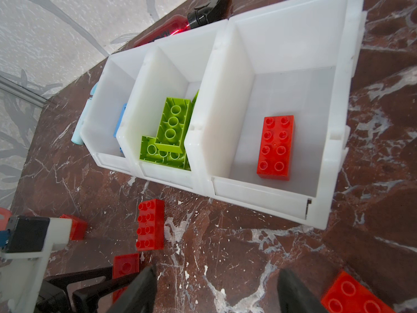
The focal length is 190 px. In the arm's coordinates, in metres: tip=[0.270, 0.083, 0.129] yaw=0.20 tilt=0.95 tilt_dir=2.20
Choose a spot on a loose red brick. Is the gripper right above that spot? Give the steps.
Loose red brick: at (364, 307)
Spot straight below the gripper: (270, 260)
Gap right in the image ~ 0.070 m
Gap up in the image ~ -0.025 m
Image right, in the arm's axes = (cos(yaw), sin(yaw)) = (cos(0.20), sin(0.20)) = (0.980, 0.199)
Image up, in the arm's axes = (-sin(yaw), cos(yaw)) = (-0.199, 0.980)
Move = gap right * image right + gap up * image up = 0.070 * (0.980, 0.199) + (-0.025) * (-0.199, 0.980) = (0.074, -0.011) m
Target = tip + move = (0.270, 0.083) + (0.074, -0.011) = (0.344, 0.072) m
Length of the move = sqrt(0.074**2 + (-0.011)**2) = 0.075 m
Lined up (within 0.02 m)? 0.075 >= 0.02, so no
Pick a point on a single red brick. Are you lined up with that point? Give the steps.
Single red brick: at (276, 146)
Spot straight below the gripper: (270, 260)
Gap right in the image ~ 0.023 m
Gap up in the image ~ 0.105 m
Image right, in the arm's axes = (cos(yaw), sin(yaw)) = (cos(0.20), sin(0.20)) = (0.980, 0.199)
Image up, in the arm's axes = (-sin(yaw), cos(yaw)) = (-0.199, 0.980)
Move = gap right * image right + gap up * image up = 0.023 * (0.980, 0.199) + 0.105 * (-0.199, 0.980) = (0.002, 0.107) m
Target = tip + move = (0.270, 0.083) + (0.002, 0.107) = (0.272, 0.190) m
Length of the move = sqrt(0.002**2 + 0.107**2) = 0.107 m
Lined up (within 0.02 m)? 0.107 >= 0.02, so no
